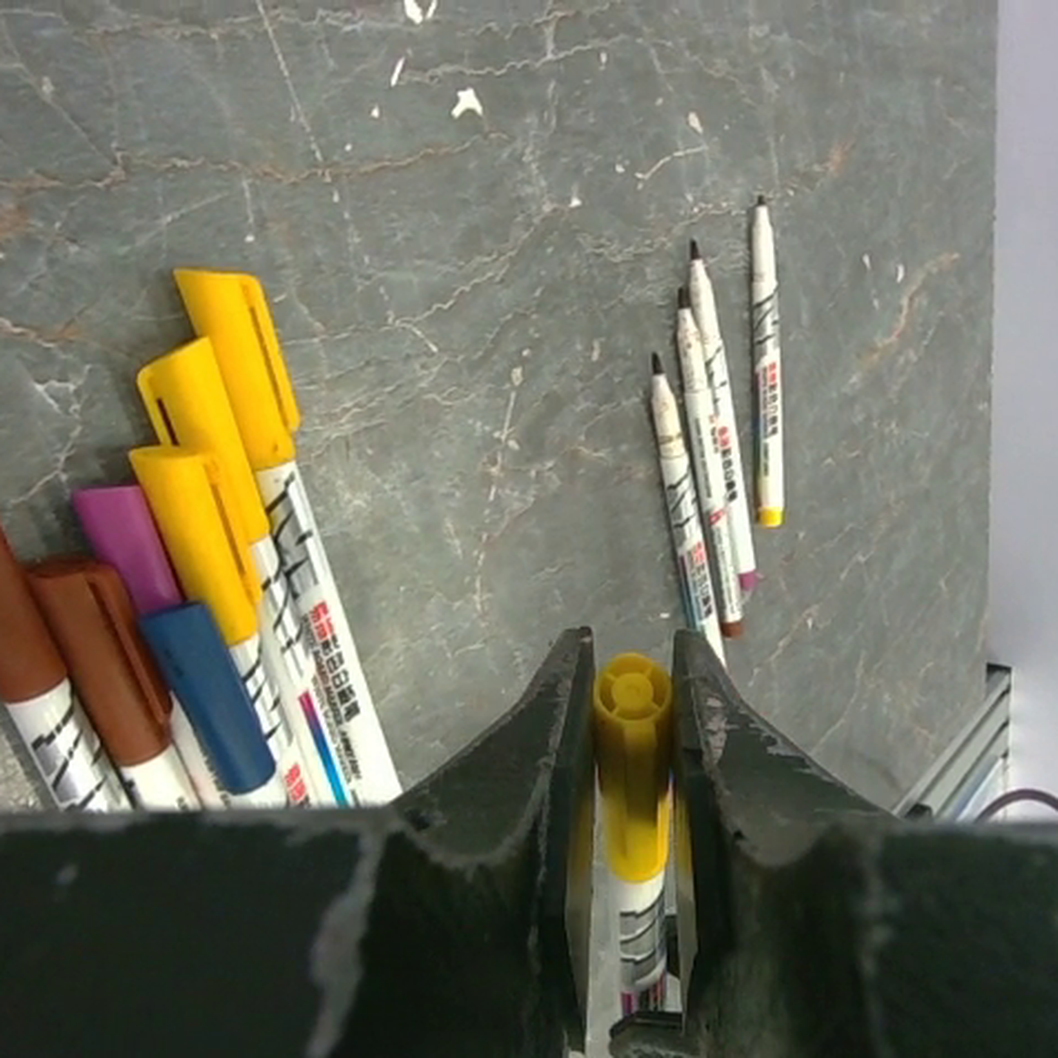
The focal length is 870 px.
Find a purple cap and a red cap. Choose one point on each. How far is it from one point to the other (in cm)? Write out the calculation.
Purple cap: at (116, 521), depth ≈ 15.7 cm
Red cap: at (83, 599), depth ≈ 15.3 cm
Gap in the image plane ≈ 1.4 cm
Depth gap = 15.7 - 15.3 = 0.4 cm
Straight-line distance = sqrt(gap in the image plane^2 + depth gap^2) = sqrt(1.4^2 + 0.4^2) = 1.5 cm
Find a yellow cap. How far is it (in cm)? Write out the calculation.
Pixel: (225, 305)
Edges: (214, 271), (278, 463)
Span in the image = sqrt((278 - 214)^2 + (463 - 271)^2) = 202 px
Actual span ≈ 4.0 cm
Depth = focal length * actual span / span in the image = 870 * 4.0 / 202 = 17.2 cm
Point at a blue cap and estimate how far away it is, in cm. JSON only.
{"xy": [185, 643], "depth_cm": 15.9}
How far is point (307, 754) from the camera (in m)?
0.19
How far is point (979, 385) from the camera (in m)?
0.62
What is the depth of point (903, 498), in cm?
50.8
